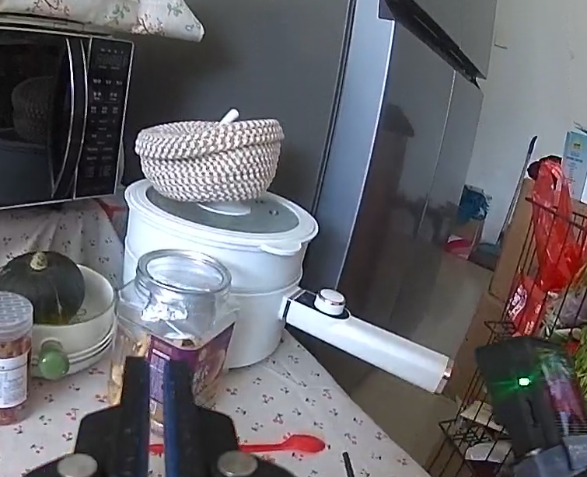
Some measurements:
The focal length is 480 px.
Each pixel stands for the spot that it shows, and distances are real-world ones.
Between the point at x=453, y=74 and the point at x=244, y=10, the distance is 482 millimeters.
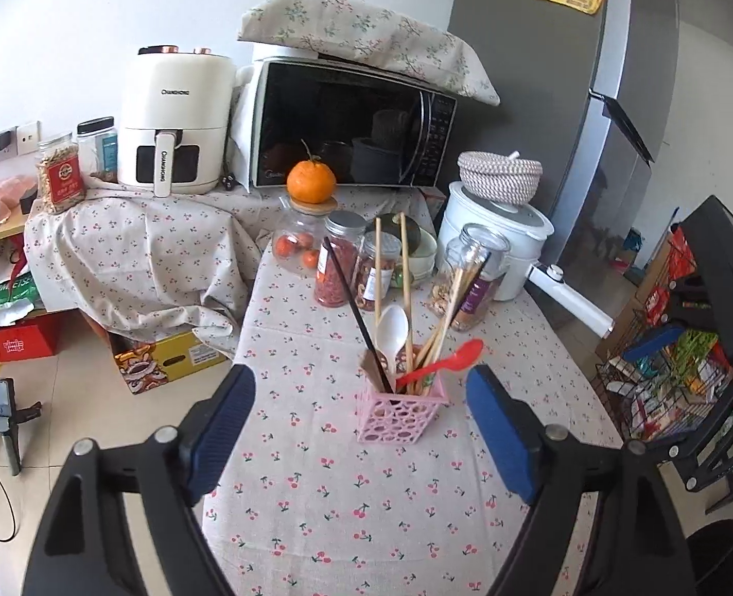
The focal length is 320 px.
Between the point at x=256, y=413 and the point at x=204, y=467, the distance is 293 millimeters.
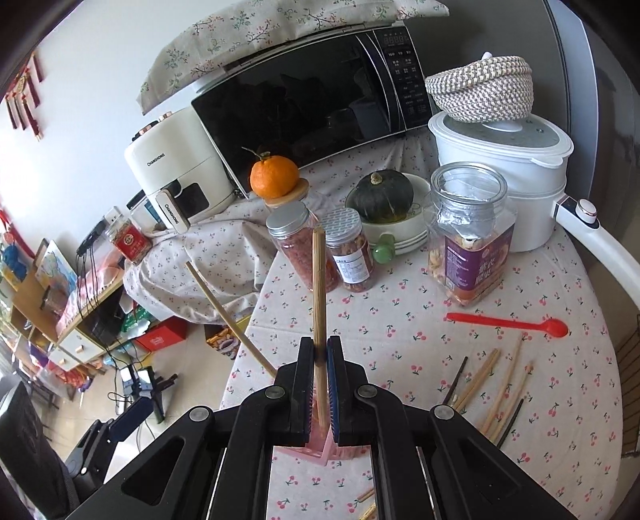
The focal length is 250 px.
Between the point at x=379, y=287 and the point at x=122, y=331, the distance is 966 millimeters.
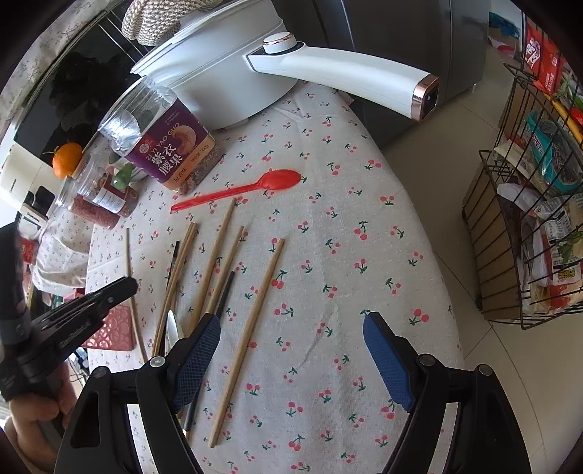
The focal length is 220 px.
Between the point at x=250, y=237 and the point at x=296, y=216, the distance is 52 millimeters.
